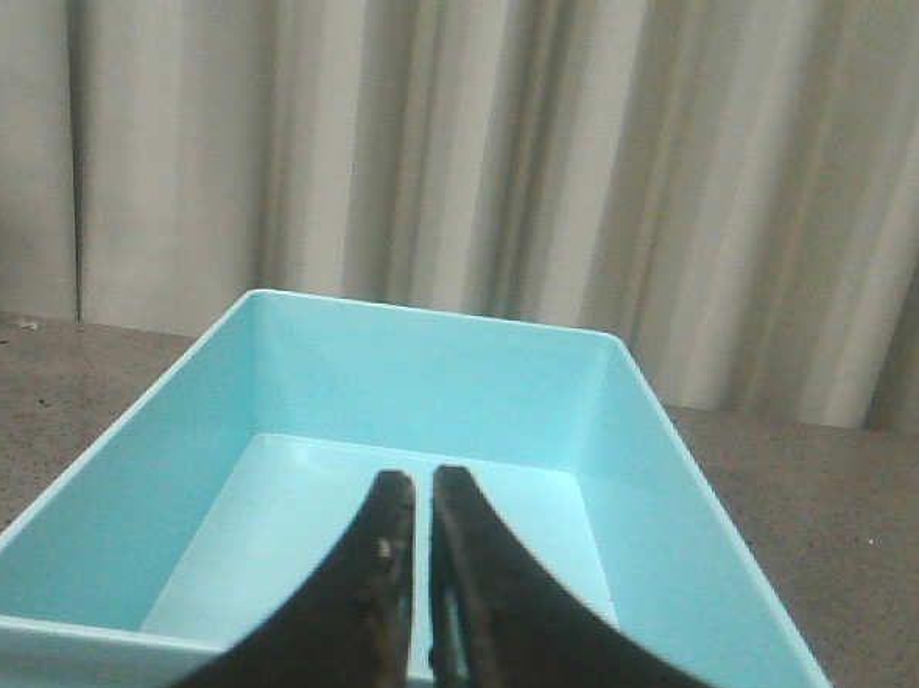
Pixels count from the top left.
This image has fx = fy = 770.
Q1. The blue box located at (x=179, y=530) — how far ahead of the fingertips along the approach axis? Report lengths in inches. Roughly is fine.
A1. Something like 9 in.

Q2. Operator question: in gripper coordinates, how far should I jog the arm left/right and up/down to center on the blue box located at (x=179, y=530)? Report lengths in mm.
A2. It's 117 mm left and 151 mm down in the gripper's frame.

